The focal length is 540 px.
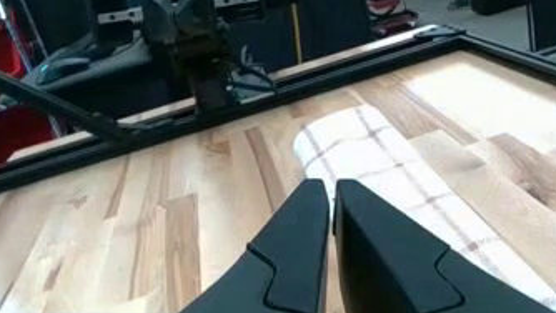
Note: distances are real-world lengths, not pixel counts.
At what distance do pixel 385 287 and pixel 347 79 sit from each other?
763 millimetres

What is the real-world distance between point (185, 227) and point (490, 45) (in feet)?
1.677

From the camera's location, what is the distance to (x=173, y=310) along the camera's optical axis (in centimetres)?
41.1

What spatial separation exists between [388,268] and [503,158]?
461mm

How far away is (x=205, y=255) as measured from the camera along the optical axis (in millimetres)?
470

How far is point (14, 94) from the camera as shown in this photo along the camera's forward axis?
0.739 metres

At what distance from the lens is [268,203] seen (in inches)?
20.65

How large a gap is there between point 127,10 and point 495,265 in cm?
44.4

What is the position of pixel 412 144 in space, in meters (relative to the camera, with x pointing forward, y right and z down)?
(0.570, 0.141, -0.014)

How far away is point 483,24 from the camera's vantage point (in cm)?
399.5

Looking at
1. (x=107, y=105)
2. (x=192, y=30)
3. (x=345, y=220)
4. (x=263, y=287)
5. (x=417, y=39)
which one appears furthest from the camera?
(x=107, y=105)

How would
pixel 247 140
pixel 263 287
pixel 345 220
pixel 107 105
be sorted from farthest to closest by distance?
pixel 107 105
pixel 247 140
pixel 345 220
pixel 263 287

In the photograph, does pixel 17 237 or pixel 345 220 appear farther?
pixel 17 237

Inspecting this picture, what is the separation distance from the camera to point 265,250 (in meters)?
0.074

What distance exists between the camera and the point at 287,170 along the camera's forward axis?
22.95 inches

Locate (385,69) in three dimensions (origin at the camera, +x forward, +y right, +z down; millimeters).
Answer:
(822, 165, -135)

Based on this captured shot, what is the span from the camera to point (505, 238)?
387 mm

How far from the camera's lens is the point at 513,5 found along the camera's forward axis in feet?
13.937

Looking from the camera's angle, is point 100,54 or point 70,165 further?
point 100,54

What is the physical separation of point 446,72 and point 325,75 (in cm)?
18.0

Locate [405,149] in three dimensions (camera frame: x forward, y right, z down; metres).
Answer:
(0.559, 0.132, -0.008)

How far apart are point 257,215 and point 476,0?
14.207ft

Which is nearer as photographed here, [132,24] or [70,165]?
[132,24]
